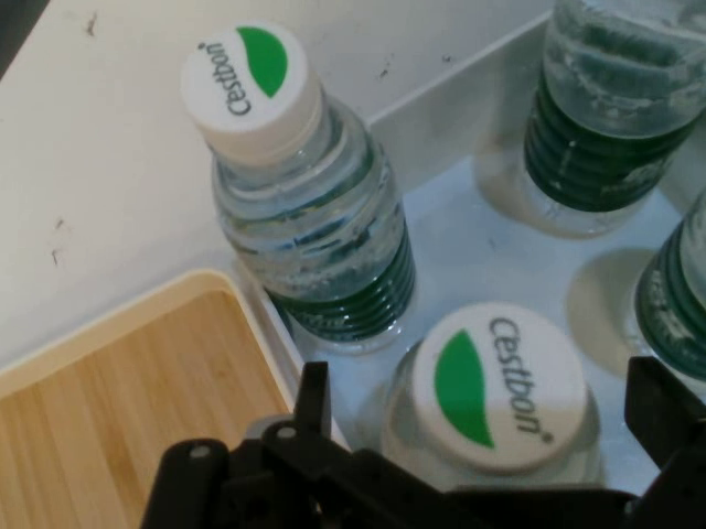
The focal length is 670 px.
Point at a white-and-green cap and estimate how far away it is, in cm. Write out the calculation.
Position in the image: (250, 87)
Edges: (223, 32), (284, 159)
Span in pixels = √((284 - 223)² + (159 - 32)²) = 141 px
True span ≈ 3.3 cm
Depth = focal length × true span / span in pixels = 670 × 3.3 / 141 = 15.7 cm
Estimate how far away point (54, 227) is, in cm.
37.3
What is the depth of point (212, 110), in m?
0.152
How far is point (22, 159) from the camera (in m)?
0.393
